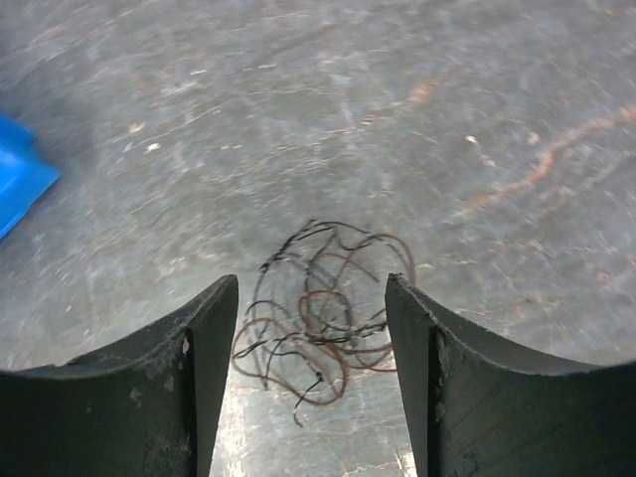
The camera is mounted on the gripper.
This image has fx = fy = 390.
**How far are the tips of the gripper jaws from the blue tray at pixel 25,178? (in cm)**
26.6 centimetres.

